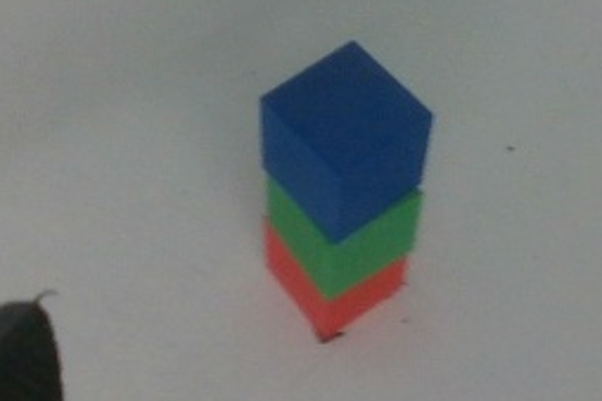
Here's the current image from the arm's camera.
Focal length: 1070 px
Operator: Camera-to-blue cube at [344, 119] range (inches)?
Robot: 16.7 in
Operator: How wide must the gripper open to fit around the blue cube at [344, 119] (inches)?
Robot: 2.6 in
